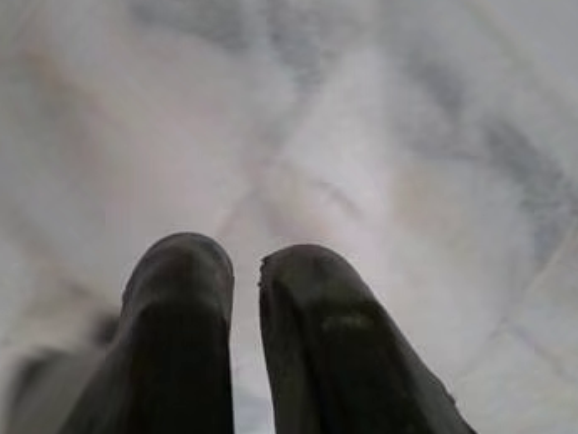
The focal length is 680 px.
What is the depth value of the surface at <424, 242>? Reply in plain English. -> From where the picture was taken, the surface at <424, 242> is about 68.4cm away.
Please tell me the depth of the surface at <99, 31> as seen from the camera. Reply in plain English. -> The surface at <99, 31> appears at a camera distance of 62.4cm.
Answer this for the image: the surface at <553, 284> closer to the camera than the surface at <4, 190>? (Y/N) -> N
Range to the surface at <285, 181>? Reply in plain English. -> The surface at <285, 181> is at a depth of 65.9cm.
Find the depth of the surface at <372, 2>. Reply in plain English. -> The z-distance from the camera to the surface at <372, 2> is 67.4cm.
If you stretched a string from the surface at <372, 2> straight to the surface at <4, 190>, how long would it be? Reply in plain English. -> The distance of the surface at <372, 2> from the surface at <4, 190> is about 39.9cm.
